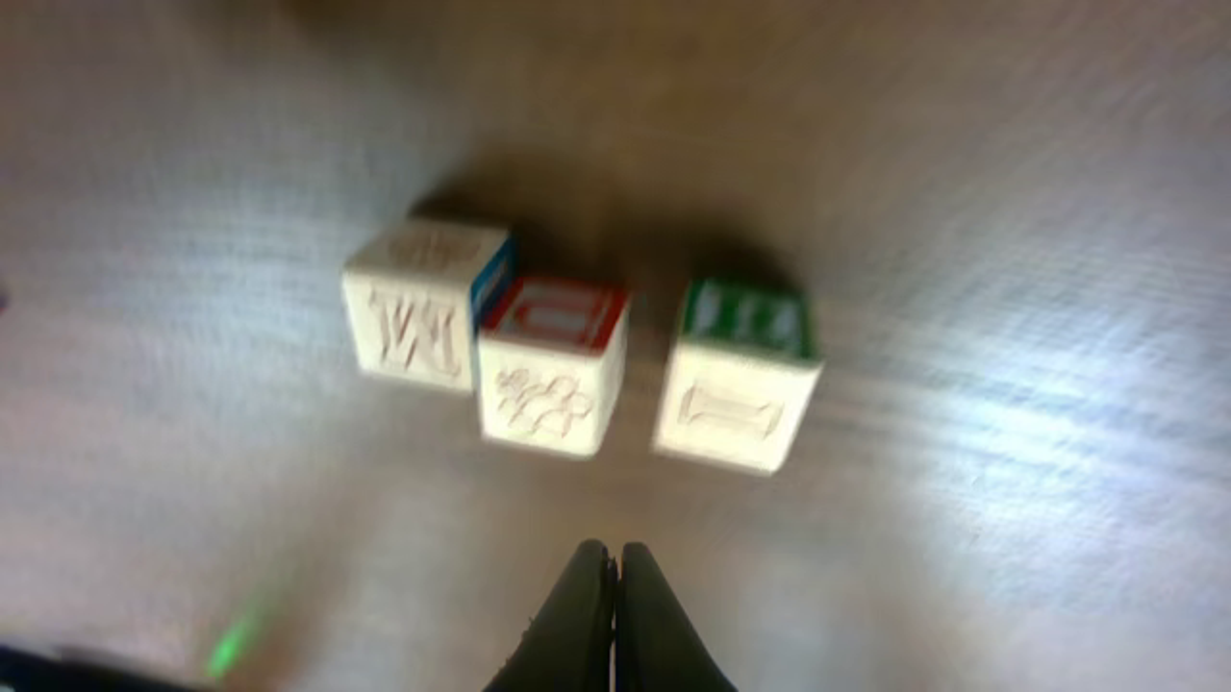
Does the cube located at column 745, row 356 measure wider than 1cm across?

yes

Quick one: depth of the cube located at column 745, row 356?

The cube located at column 745, row 356 lies at roughly 13cm from the camera.

